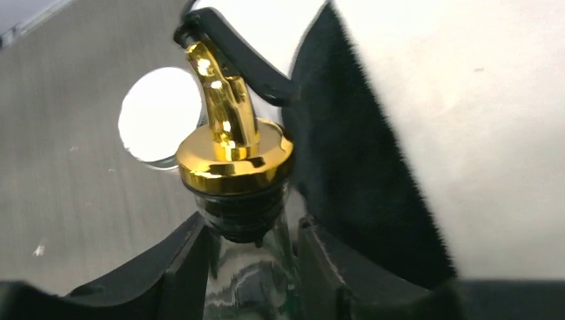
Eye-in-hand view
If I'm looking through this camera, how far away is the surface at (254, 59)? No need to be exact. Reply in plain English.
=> I'd say 10 cm.
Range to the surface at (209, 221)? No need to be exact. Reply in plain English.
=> 12 cm, roughly.
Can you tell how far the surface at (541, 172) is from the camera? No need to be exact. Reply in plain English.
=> I'd say 9 cm.
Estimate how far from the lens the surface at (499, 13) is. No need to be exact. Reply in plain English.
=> Approximately 11 cm.
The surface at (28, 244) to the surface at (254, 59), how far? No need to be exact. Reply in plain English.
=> They're about 44 cm apart.
